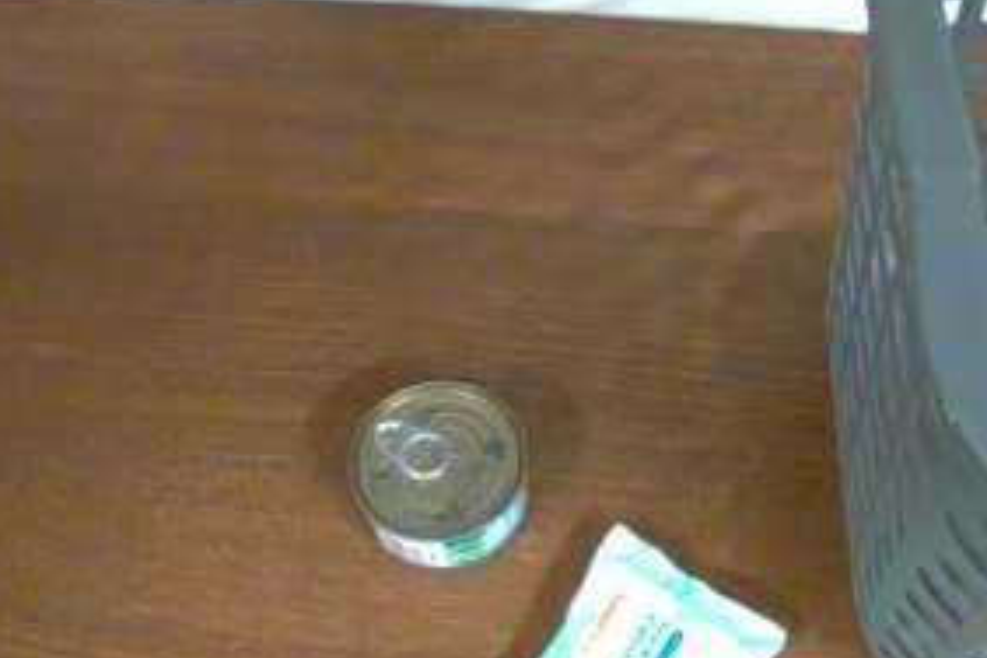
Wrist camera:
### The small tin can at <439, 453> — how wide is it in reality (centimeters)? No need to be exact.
Approx. 7 cm.

